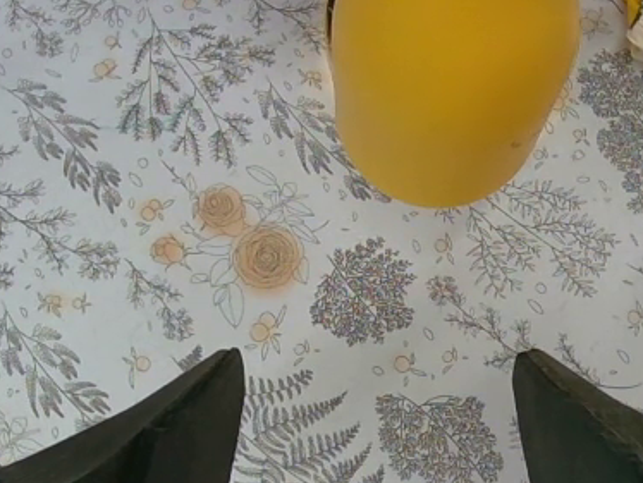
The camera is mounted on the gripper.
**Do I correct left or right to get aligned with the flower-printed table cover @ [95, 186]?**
left

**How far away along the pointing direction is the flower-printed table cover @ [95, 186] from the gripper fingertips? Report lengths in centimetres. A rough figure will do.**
21

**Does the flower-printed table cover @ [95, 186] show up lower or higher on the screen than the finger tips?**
higher

